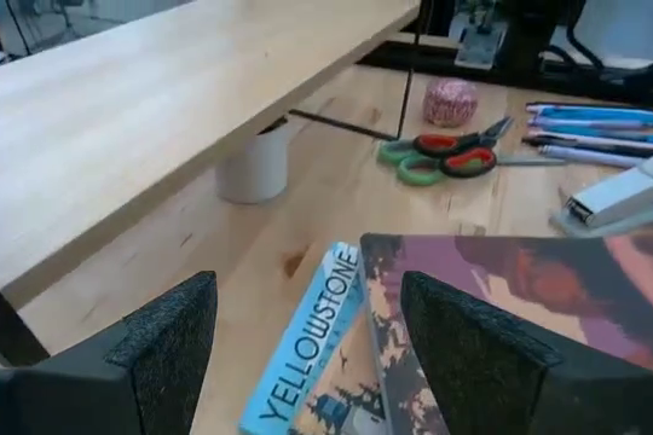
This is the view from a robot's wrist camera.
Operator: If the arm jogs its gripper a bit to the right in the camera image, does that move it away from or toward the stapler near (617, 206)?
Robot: toward
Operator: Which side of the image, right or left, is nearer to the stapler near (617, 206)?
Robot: right
